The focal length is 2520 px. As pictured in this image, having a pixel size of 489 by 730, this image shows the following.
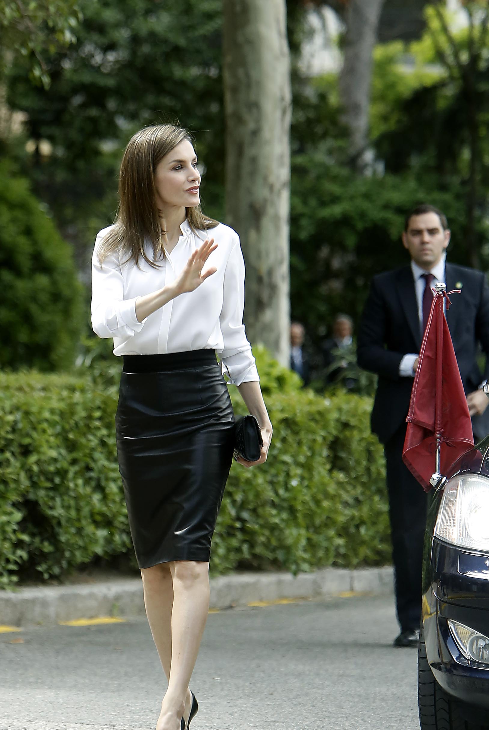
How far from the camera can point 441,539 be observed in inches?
284

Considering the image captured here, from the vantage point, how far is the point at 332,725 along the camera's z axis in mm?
9069

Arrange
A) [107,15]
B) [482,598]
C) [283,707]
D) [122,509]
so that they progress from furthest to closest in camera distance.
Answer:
[107,15]
[122,509]
[283,707]
[482,598]

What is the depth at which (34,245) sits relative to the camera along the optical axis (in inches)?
1144

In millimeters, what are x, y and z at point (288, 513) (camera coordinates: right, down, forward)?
(286, 959, 16287)

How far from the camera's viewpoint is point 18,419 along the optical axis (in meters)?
13.6

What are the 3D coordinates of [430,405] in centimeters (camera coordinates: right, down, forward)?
(71, 15, 963)

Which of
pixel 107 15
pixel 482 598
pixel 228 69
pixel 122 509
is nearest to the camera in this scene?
pixel 482 598

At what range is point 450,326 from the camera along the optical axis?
1239cm

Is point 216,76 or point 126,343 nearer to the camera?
point 126,343

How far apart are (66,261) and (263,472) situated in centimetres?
1387

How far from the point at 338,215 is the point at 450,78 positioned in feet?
9.06

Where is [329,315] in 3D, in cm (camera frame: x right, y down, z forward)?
(141, -82, 4169)

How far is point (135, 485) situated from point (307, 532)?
338 inches

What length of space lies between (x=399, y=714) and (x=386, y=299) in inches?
140

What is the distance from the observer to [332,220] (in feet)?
130

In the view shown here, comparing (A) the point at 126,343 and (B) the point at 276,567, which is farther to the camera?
(B) the point at 276,567

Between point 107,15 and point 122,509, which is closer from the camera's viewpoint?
point 122,509

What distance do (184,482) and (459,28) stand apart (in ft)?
196

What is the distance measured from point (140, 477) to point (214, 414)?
31 centimetres

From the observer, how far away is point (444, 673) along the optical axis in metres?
7.09

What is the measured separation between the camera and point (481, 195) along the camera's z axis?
4035 cm

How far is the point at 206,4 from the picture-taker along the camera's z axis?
42847 millimetres
